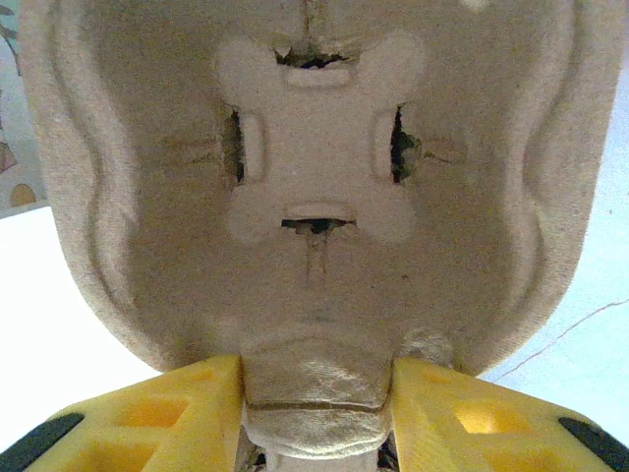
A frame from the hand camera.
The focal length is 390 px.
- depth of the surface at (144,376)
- Looks like 7.4 inches.
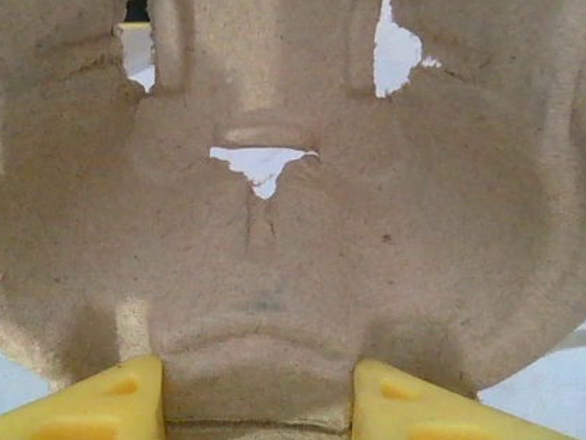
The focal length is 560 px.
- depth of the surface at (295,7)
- Looks like 4.3 inches.
